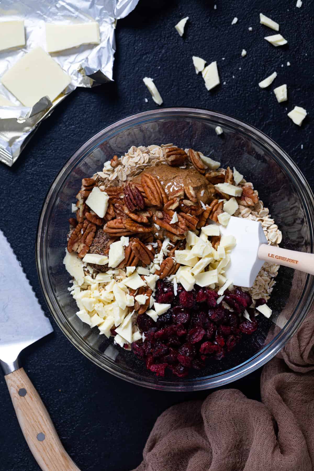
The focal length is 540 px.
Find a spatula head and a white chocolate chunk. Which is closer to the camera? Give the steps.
Spatula head: pixel (244, 250), depth ~ 43.2 cm
White chocolate chunk: pixel (70, 35), depth ~ 49.0 cm
Comparison: 43.2 < 49.0
Closer: spatula head
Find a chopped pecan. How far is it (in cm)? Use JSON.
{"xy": [131, 214], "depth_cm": 43.9}
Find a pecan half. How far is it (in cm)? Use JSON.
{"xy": [167, 224], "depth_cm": 43.7}
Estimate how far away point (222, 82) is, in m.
0.496
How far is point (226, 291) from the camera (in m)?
0.445
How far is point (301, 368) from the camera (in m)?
0.465
